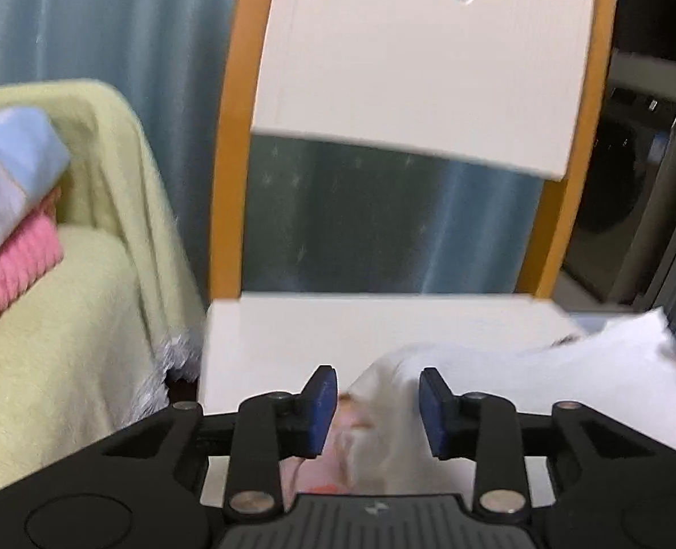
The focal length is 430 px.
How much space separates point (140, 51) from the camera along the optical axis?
503 mm

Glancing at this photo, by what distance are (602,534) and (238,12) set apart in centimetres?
34.3

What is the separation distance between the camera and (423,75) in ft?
1.08

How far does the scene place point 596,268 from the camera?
1.46 m

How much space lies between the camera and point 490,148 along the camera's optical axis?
37.1 cm

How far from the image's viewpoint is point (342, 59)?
0.31 m

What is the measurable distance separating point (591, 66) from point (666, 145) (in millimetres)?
1156

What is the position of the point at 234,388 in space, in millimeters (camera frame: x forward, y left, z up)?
(267, 68, -73)

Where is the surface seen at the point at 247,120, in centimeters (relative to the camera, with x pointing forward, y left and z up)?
(30.7, 7.0, 11.7)

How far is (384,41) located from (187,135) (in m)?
0.35

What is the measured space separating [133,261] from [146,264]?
0.057 ft

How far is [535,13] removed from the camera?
0.32 meters

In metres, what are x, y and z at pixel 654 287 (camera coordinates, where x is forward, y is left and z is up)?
(1.271, -1.166, -0.044)

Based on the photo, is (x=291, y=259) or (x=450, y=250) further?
(x=450, y=250)

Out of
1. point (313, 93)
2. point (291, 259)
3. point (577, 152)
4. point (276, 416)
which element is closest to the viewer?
point (276, 416)

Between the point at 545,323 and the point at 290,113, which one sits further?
the point at 545,323

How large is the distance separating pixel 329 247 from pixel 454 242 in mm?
276

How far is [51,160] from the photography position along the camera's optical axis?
14.52 inches

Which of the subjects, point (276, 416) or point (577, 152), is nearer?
point (276, 416)

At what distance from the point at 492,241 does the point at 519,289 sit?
1.059ft

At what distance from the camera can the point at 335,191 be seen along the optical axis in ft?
2.15

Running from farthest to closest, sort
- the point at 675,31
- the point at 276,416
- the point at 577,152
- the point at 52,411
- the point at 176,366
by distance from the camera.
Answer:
the point at 675,31, the point at 176,366, the point at 577,152, the point at 52,411, the point at 276,416

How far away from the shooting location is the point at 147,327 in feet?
1.64
